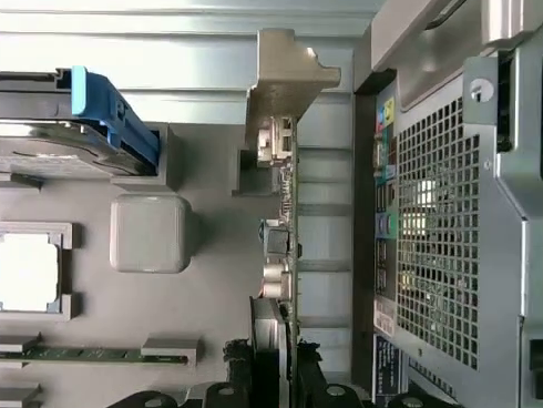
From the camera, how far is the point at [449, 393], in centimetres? 18.9cm
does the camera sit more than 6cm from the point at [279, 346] yes
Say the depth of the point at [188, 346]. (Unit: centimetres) 27.7cm
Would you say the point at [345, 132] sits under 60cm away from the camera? yes
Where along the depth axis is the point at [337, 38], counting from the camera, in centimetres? 31.9cm
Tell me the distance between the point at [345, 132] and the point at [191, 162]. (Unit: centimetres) 11.1cm
